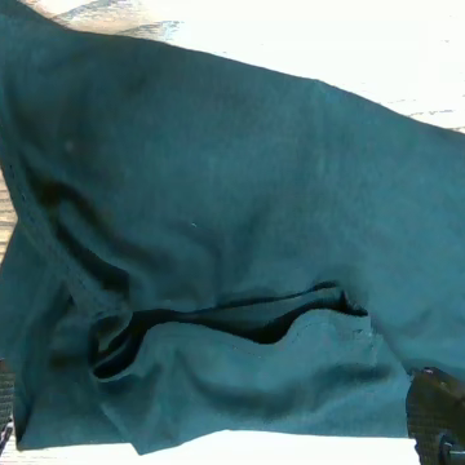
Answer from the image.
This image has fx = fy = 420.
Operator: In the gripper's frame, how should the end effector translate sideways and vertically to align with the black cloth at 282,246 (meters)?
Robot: Right: 0.034 m, then down: 0.024 m
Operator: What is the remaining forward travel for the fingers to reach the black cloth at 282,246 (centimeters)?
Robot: 11.2 cm
